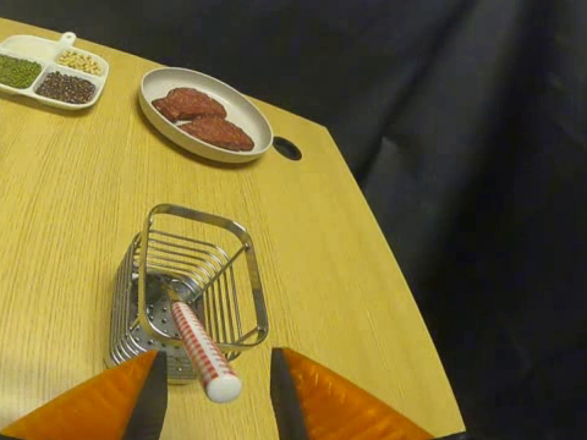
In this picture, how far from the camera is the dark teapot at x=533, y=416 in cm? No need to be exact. I can't answer that: there isn't a dark teapot in the photo.
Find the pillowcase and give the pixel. This photo doesn't show any pillowcase.
